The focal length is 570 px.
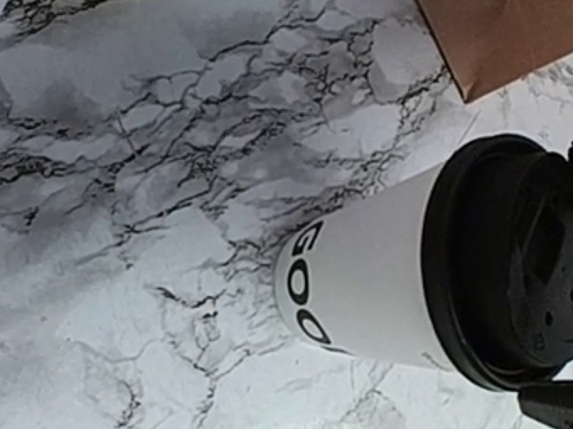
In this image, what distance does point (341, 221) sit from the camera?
8.70 inches

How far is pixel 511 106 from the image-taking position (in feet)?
1.30

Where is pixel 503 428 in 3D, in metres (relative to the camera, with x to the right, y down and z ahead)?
(0.137, 0.140, 0.332)

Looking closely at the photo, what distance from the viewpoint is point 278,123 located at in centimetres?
27.7

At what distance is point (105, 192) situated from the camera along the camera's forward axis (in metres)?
0.22

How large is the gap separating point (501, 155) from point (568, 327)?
62 mm

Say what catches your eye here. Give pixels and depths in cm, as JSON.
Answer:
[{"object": "cup", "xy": [381, 283], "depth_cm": 18.3}]

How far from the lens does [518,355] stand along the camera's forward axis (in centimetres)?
15.7

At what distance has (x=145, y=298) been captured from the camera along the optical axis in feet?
0.74

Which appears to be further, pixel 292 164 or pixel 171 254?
pixel 292 164

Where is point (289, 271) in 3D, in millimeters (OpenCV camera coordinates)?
(1, 25, 246)

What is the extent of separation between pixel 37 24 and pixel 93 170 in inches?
2.65

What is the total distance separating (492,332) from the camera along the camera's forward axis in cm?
15.5

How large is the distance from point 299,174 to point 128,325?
0.11 metres

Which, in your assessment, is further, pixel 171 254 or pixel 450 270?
pixel 171 254

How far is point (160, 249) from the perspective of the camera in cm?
23.3

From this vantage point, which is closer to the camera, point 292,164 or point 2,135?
point 2,135

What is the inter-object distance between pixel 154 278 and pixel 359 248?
0.09m
